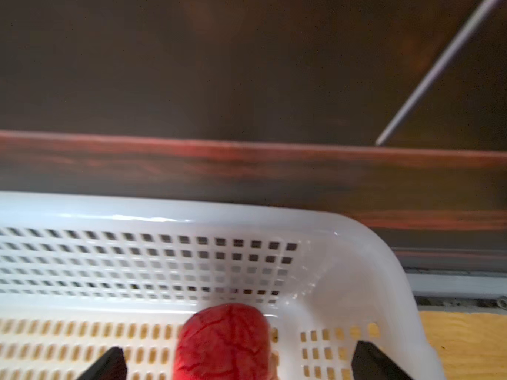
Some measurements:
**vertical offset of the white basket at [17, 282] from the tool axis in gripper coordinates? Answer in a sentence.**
The TCP, moving up or down in gripper coordinates to center on the white basket at [17, 282], needs to go 3.2 centimetres down.

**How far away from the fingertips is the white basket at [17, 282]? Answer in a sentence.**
The white basket at [17, 282] sits 17.9 centimetres from the gripper's fingertips.

